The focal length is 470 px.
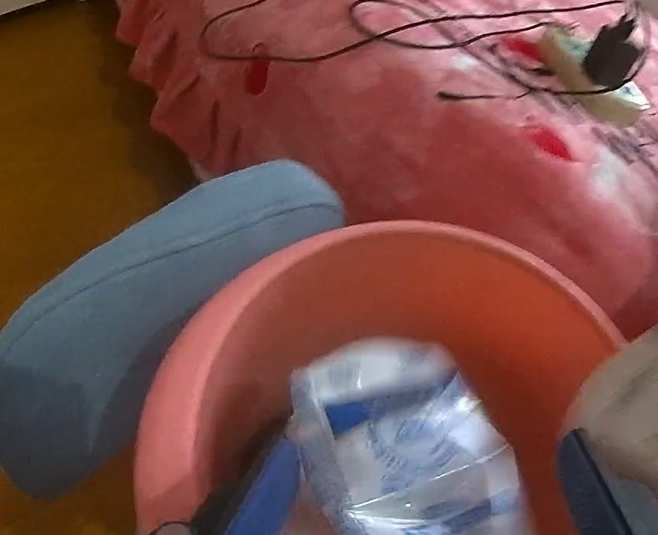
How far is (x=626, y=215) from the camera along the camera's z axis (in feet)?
0.991

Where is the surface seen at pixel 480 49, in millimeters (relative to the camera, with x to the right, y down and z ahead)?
(144, -229, 428)

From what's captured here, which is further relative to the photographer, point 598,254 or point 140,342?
point 598,254

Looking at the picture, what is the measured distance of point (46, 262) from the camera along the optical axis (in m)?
0.709

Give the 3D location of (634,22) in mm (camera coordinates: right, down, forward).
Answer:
(308, -282, 376)

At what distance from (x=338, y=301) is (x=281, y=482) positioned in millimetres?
116

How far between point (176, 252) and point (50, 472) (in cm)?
12.8

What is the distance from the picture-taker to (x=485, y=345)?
243 millimetres

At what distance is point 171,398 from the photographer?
0.132m

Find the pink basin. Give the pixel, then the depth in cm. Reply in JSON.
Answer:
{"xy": [358, 279], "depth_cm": 20.8}

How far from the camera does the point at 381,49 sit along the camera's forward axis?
378 mm

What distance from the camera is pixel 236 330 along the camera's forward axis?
0.512ft

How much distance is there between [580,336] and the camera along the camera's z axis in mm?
205

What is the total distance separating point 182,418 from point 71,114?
104.8 centimetres

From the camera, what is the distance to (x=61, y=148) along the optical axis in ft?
2.815

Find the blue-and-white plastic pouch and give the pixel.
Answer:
(411, 485)

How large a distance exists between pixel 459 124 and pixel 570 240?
119 millimetres

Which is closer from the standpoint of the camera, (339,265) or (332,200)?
(339,265)

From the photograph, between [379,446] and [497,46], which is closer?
[379,446]
